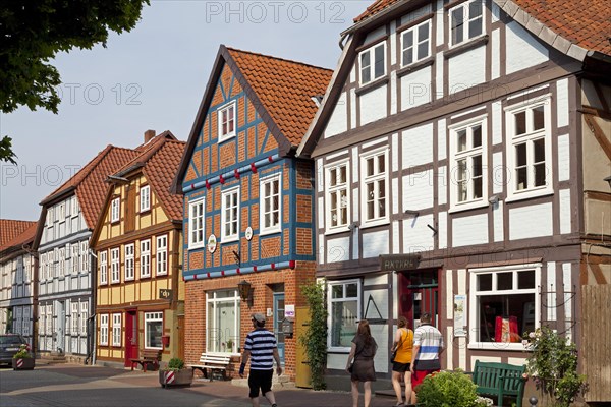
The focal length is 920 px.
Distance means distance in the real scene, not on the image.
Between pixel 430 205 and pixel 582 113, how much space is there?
418 cm

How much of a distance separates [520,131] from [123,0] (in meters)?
7.95

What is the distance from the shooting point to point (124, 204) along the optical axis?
36.3m

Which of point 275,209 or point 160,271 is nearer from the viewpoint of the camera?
point 275,209

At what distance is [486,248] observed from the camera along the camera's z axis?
16.6 metres

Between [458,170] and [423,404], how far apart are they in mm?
6151

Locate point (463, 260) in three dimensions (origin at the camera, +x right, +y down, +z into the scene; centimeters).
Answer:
(296, 108, 1720)

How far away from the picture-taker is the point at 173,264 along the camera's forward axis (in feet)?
103

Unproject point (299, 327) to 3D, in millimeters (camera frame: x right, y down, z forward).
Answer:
(-136, 3002, 22312)

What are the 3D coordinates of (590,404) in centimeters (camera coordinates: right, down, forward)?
(450, 318, 1454)

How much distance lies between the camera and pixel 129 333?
35594mm

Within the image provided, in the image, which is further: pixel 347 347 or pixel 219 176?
pixel 219 176

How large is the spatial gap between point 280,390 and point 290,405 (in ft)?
13.1

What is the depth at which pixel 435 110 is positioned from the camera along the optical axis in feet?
59.5

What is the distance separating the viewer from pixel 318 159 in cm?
2212

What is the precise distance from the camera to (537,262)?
15.4 meters

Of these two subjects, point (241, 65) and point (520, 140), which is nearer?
point (520, 140)

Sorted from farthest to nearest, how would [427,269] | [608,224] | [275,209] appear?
[275,209]
[427,269]
[608,224]

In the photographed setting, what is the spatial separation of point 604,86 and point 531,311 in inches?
156

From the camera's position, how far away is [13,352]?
3778 centimetres

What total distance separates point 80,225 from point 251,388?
29118 mm

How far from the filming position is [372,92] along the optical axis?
66.3ft

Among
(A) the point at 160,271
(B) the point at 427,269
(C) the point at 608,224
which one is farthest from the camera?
(A) the point at 160,271
